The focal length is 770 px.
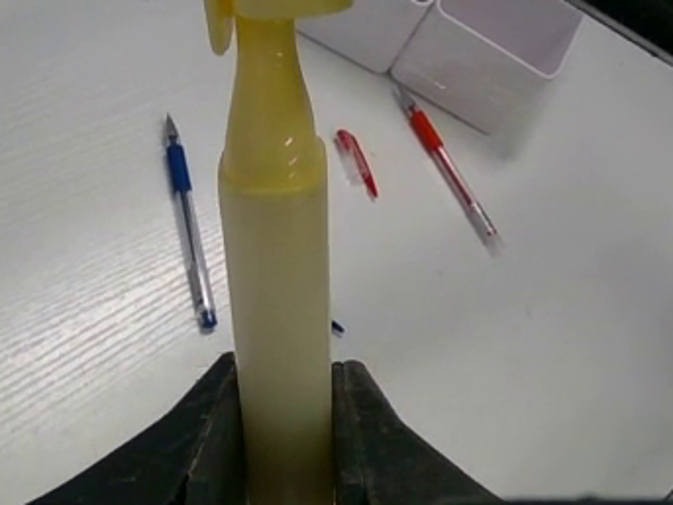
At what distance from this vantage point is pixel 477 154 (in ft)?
1.794

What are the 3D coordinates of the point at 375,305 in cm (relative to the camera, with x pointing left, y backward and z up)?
(-2.3, -45.8, -3.2)

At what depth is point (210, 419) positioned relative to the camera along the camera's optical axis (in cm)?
10.5

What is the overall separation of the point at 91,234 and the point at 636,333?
362 mm

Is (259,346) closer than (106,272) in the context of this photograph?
Yes

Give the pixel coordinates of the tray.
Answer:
[473,32]

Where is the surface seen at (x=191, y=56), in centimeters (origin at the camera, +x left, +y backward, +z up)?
(9.3, -49.4, 12.5)

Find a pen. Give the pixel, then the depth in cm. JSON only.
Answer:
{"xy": [185, 221], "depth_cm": 43.8}

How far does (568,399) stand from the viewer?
1.571ft

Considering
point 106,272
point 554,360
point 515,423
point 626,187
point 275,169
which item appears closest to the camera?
point 275,169

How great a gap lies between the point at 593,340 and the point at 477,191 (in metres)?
0.126

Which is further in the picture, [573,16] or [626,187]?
[626,187]

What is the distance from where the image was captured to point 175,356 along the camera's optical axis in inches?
15.70

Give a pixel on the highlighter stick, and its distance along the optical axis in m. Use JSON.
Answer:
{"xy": [273, 256], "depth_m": 0.096}

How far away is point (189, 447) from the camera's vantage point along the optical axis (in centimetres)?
9.5

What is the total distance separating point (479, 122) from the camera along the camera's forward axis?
1.807 ft

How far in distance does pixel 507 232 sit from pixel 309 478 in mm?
430

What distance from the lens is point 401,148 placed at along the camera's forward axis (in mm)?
524

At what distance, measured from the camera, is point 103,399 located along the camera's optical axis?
1.230 ft

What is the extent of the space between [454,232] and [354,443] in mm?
418
